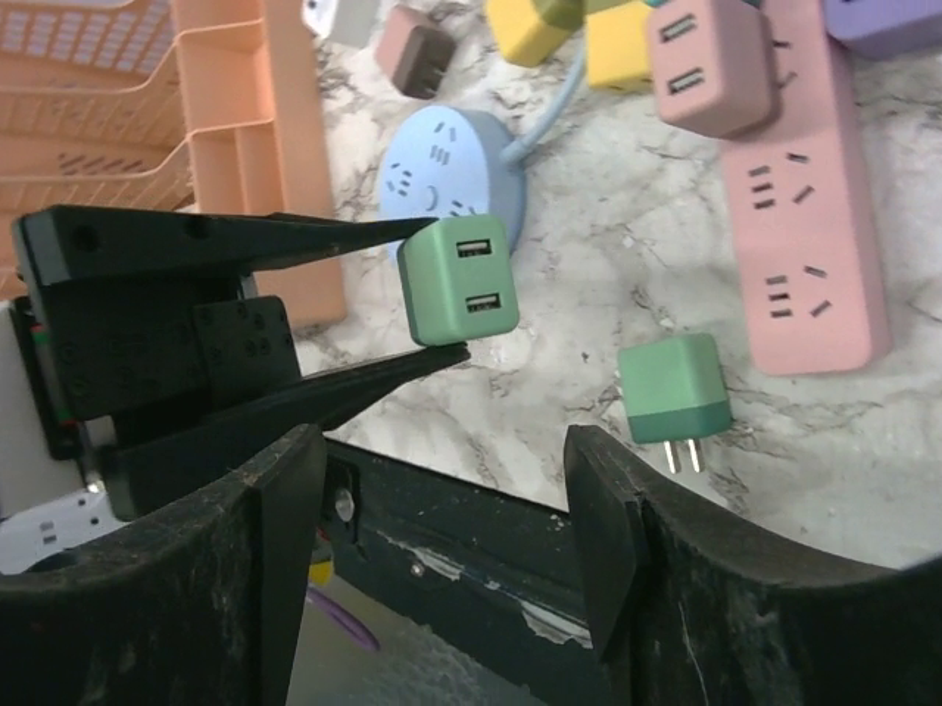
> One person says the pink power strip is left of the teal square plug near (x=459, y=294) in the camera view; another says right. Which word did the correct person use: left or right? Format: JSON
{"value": "right"}
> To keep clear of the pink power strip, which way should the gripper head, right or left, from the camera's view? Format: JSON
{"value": "left"}
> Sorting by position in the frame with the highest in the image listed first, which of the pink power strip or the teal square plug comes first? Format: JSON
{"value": "the pink power strip"}
